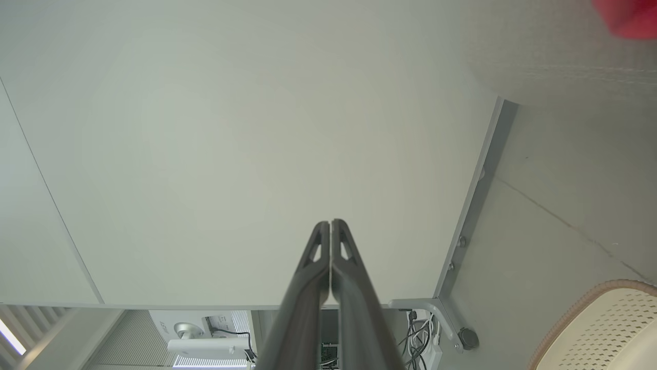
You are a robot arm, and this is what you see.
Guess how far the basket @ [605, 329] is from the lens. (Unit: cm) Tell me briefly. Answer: The camera is separated from the basket @ [605, 329] by 36.5 cm.
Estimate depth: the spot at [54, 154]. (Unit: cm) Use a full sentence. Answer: The spot at [54, 154] lies at roughly 56.9 cm from the camera.
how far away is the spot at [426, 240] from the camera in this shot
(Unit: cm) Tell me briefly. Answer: The spot at [426, 240] is at a depth of 80.3 cm.
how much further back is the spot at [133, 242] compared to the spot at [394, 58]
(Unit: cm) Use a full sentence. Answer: The spot at [133, 242] is more remote from the camera than the spot at [394, 58] by 14.4 cm.
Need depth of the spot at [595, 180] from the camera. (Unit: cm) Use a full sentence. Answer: Looking through the camera, the spot at [595, 180] is about 45.7 cm away.
